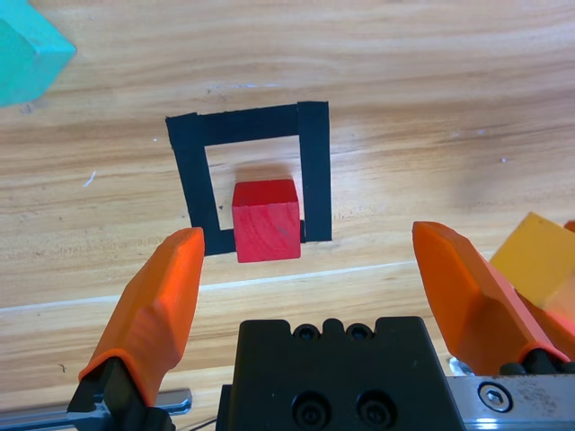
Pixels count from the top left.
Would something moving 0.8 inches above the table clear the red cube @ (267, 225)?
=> no
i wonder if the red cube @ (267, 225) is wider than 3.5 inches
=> no
